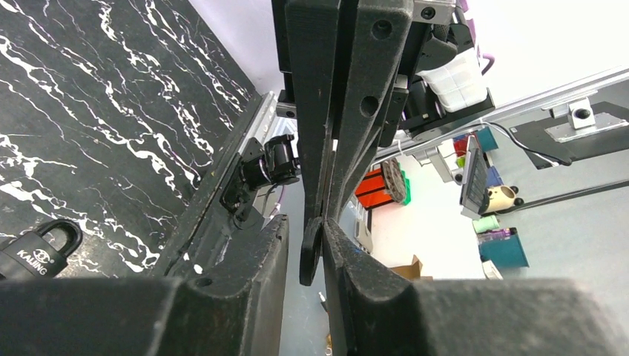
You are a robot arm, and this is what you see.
What is the depth gap between the gripper fingertips and the padlock, along the approach direction only? Answer in a sentence. The approach-axis offset between the TCP and the padlock is 6.0 centimeters.
Is the padlock further left than the gripper is? Yes or no? yes
